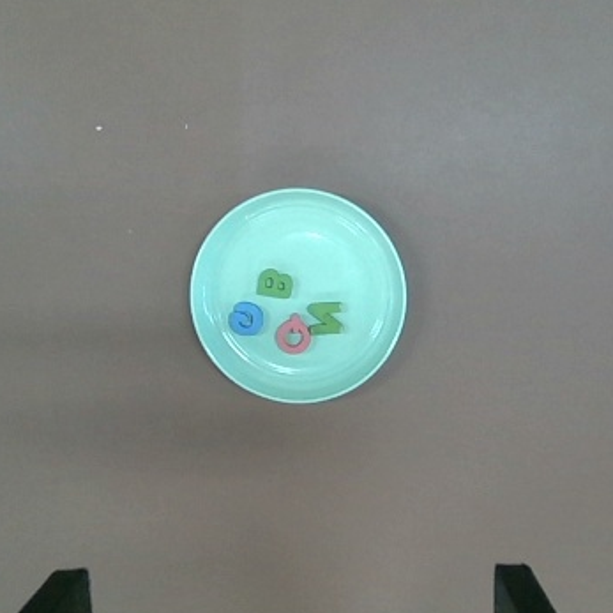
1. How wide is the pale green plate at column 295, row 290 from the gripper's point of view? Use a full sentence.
Edge to edge, the pale green plate at column 295, row 290 spans 19.8 centimeters.
